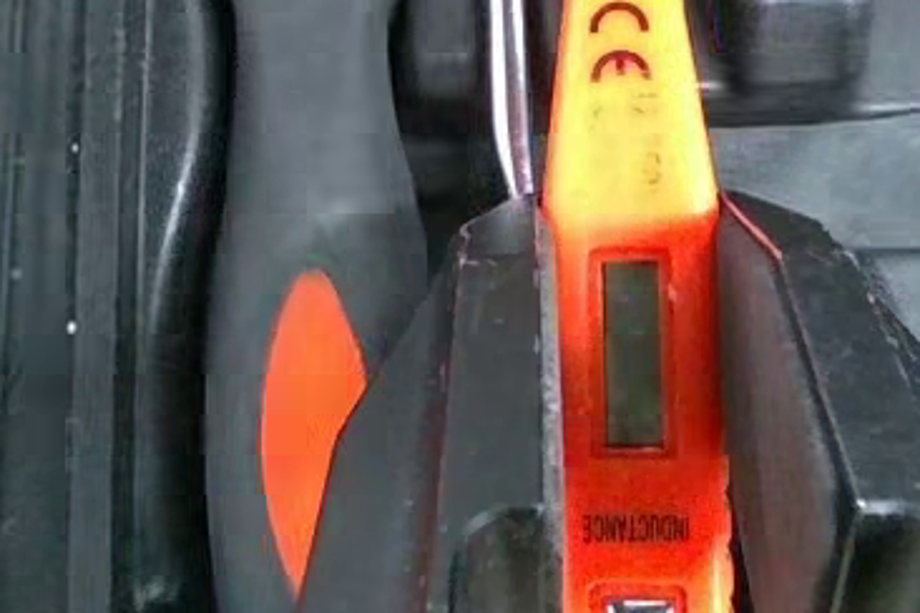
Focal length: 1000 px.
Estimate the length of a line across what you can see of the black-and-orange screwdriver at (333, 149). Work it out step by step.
Physical size ≈ 1.9 cm
Opposite edges: (228, 148), (404, 151)
Size in the image = sqrt((404 - 228)^2 + (151 - 148)^2) = 176 px
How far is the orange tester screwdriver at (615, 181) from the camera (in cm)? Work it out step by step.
Physical size ≈ 1.6 cm
Opposite edges: (543, 184), (714, 178)
Size in the image = sqrt((714 - 543)^2 + (184 - 178)^2) = 171 px
Depth = focal length * physical size / size in the image = 1000 * 1.6 / 171 = 9.4 cm
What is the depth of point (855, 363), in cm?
6.9
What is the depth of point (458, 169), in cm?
11.5
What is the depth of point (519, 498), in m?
0.06
